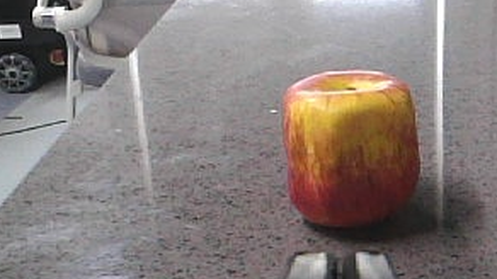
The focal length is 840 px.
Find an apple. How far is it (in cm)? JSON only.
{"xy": [351, 152], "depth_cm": 36.7}
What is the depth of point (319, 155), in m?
0.37
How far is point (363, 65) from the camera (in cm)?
63.5
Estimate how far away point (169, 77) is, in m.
0.62
